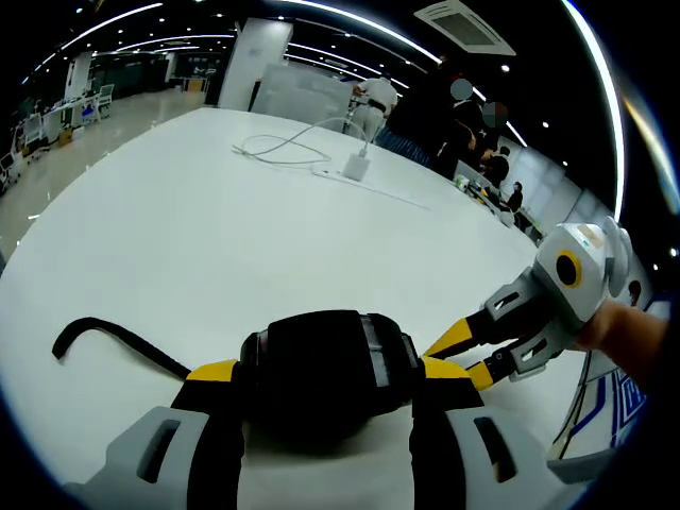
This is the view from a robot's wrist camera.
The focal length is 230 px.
What's the distance from my viewpoint to the spot at pixel x=376, y=254? Answer: 28.1 cm.
Which is further into the scene, the spot at pixel x=289, y=200 or the spot at pixel x=165, y=206? Answer: The spot at pixel x=289, y=200.
15 cm: is the spot at pixel x=415, y=295 farther than that from the camera? Answer: Yes.
Tell me how far into the scene the spot at pixel x=415, y=318 sits, measured from the camera. Answer: 22.2 cm.
the depth at the spot at pixel x=470, y=167? Answer: 114.1 cm.
what depth is the spot at pixel x=179, y=125 at Answer: 43.1 cm.
What distance separates the spot at pixel x=376, y=254 from the spot at pixel x=165, y=206? Answer: 27.1 cm.
